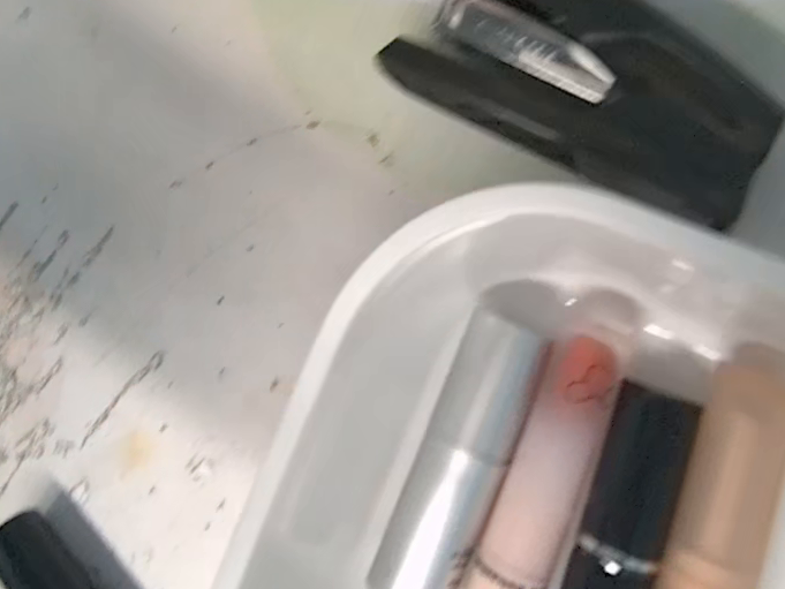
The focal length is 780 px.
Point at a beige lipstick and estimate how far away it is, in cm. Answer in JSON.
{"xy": [747, 428], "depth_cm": 18.4}
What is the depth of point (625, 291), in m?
0.202
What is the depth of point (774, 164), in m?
0.208
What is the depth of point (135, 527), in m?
0.253
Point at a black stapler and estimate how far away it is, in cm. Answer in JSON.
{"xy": [546, 58], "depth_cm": 20.5}
